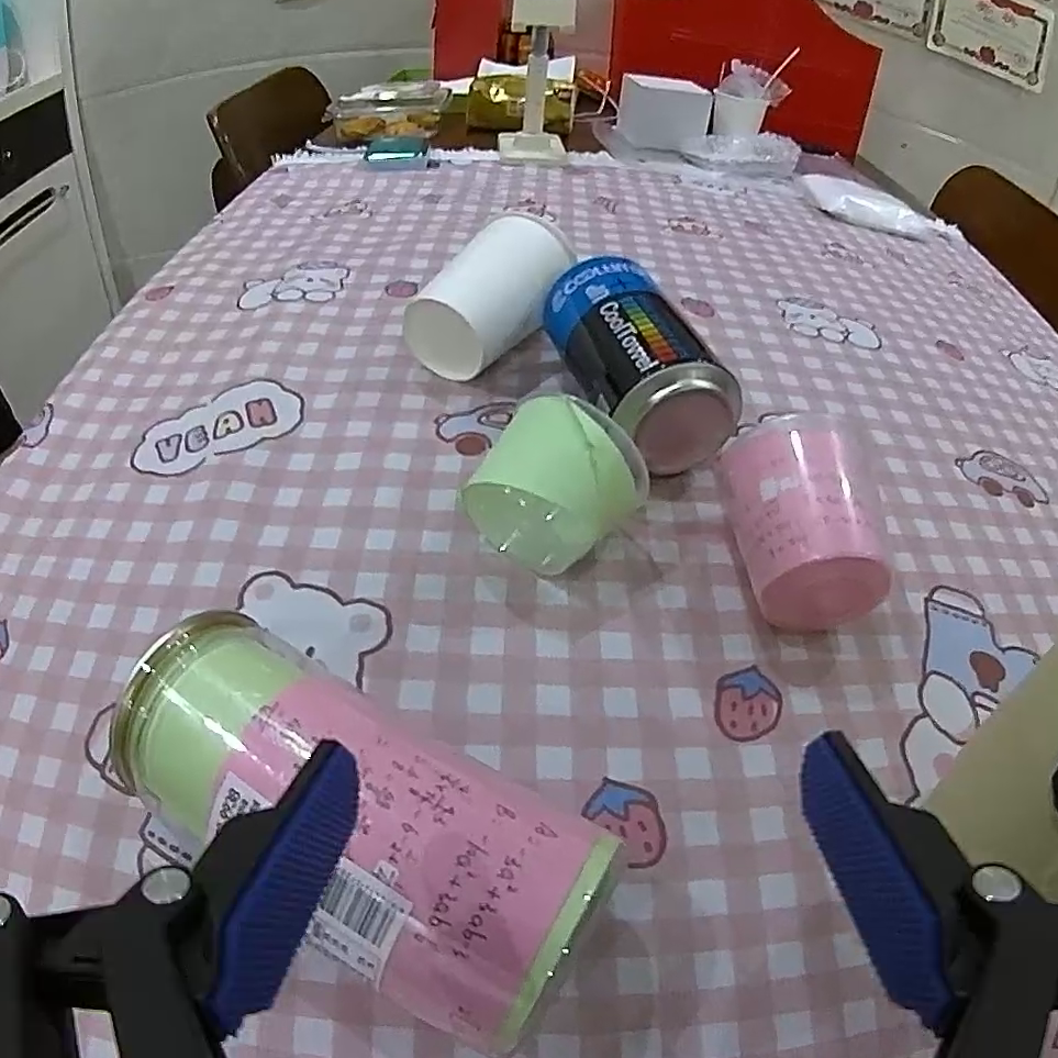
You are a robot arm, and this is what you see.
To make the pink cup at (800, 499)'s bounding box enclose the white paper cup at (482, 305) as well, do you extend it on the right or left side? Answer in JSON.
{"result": "left"}
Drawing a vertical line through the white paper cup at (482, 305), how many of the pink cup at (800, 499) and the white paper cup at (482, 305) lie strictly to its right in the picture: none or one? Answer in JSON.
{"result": "one"}
